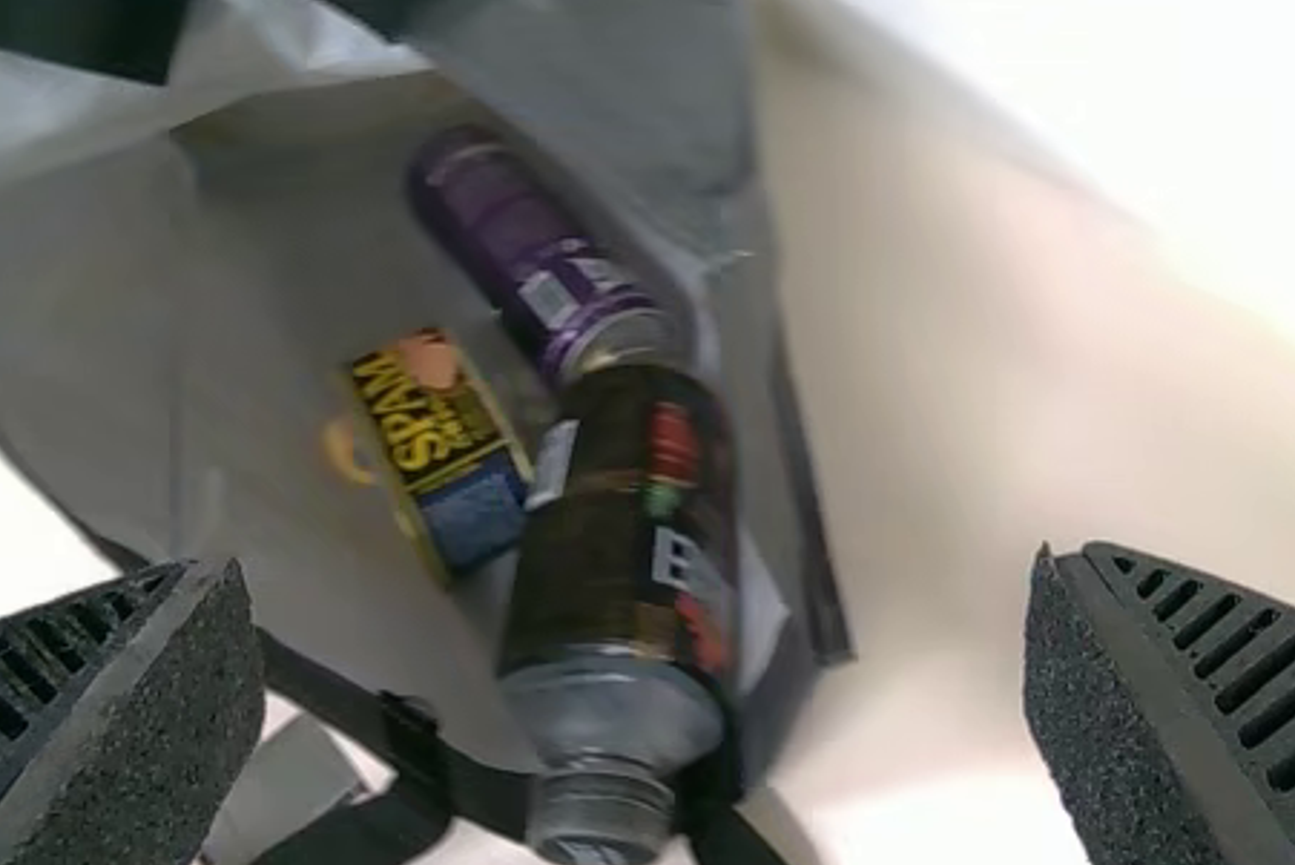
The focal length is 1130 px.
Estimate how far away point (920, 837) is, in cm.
35.1
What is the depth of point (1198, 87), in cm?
40.4
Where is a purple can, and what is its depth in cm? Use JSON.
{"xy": [578, 311], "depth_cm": 42.3}
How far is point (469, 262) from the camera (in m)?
0.48
